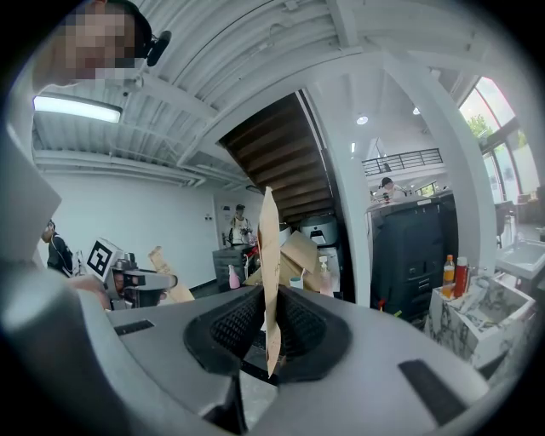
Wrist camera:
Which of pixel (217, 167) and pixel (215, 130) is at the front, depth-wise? pixel (215, 130)
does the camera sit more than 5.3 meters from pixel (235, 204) no
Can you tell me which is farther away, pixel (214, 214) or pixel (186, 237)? pixel (214, 214)
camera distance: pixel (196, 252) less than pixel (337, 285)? no
